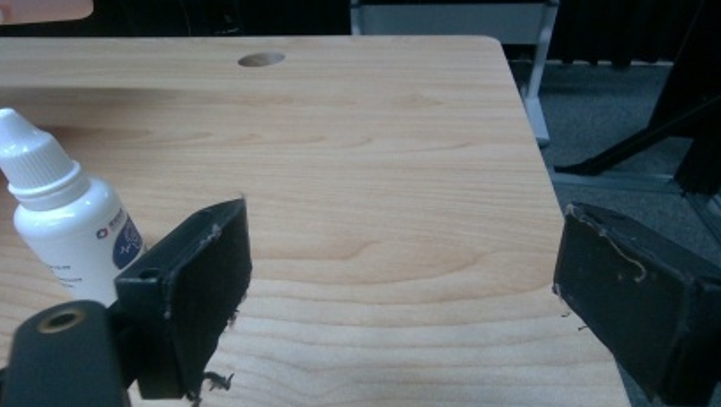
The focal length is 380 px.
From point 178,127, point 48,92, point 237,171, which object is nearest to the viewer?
point 237,171

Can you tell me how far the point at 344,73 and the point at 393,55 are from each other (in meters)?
0.067

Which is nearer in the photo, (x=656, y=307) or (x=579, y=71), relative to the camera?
(x=656, y=307)

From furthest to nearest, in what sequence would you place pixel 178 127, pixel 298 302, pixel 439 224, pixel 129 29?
pixel 129 29
pixel 178 127
pixel 439 224
pixel 298 302

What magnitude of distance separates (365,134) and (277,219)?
99mm

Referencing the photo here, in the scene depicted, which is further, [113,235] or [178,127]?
[178,127]

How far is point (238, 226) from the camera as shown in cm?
8.8

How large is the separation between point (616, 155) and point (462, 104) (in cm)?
109.9

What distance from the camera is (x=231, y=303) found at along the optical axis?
8.5 centimetres

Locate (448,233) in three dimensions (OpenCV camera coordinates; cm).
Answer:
(4.3, 1.5, 18.6)

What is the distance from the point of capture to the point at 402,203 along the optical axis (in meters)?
0.206

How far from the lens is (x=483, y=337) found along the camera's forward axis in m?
0.142

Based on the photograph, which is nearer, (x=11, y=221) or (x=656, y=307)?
(x=656, y=307)

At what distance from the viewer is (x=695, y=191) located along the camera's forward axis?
1129mm

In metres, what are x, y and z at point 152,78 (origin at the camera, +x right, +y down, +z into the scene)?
(-0.207, -0.125, 0.382)

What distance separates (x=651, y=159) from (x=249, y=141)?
1.463 m

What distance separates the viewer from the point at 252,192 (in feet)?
0.722

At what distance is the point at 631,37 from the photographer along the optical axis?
5.743ft

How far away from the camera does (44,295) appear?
16.7 cm

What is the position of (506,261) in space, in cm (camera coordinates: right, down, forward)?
(6.5, 2.6, 17.1)

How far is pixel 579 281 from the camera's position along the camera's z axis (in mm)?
84

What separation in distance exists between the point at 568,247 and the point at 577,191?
1270mm

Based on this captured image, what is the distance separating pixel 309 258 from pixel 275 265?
0.050 ft
